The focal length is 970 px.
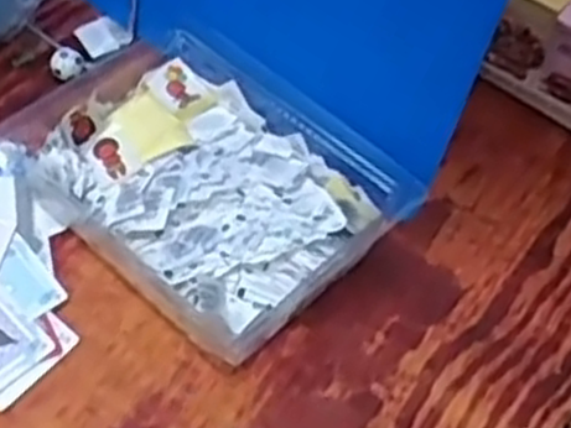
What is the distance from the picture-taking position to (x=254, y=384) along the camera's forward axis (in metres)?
0.552

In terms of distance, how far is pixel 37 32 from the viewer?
0.709 m

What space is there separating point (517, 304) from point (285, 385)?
15.5 cm

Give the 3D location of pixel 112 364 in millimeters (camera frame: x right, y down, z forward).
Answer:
(-98, 86, 543)

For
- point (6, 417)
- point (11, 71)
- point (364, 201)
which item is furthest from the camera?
point (11, 71)

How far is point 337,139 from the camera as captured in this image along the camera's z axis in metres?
0.594

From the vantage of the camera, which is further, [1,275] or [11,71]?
[11,71]

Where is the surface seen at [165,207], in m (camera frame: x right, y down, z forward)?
(-0.072, -0.004, 0.581)

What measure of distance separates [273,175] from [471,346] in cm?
15.4

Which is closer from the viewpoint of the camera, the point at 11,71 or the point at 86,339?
the point at 86,339

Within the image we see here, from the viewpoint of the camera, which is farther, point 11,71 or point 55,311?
point 11,71

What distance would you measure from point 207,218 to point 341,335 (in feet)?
0.344

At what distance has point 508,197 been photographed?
0.653 m

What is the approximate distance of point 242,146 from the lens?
619 mm

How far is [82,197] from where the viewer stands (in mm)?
591

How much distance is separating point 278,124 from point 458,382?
191mm

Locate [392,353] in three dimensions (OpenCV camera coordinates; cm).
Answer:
(6.0, 8.0, 57.1)

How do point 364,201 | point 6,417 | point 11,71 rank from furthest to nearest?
point 11,71, point 364,201, point 6,417

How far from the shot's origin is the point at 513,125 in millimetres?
706

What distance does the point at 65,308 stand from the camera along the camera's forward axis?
56.5 cm

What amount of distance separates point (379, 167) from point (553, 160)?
0.166 m

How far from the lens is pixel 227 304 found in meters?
0.563

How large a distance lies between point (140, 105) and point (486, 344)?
0.262 metres
